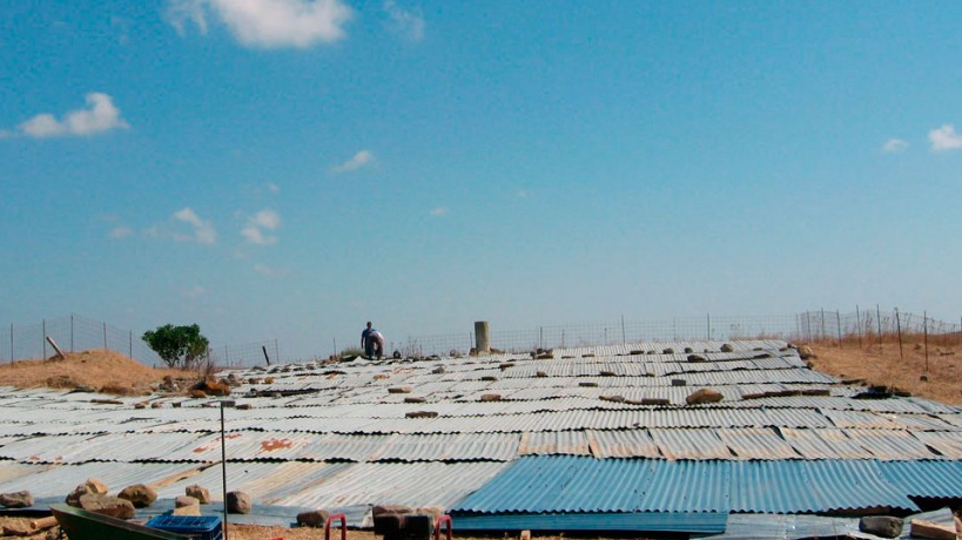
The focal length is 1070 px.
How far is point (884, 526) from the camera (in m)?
8.79
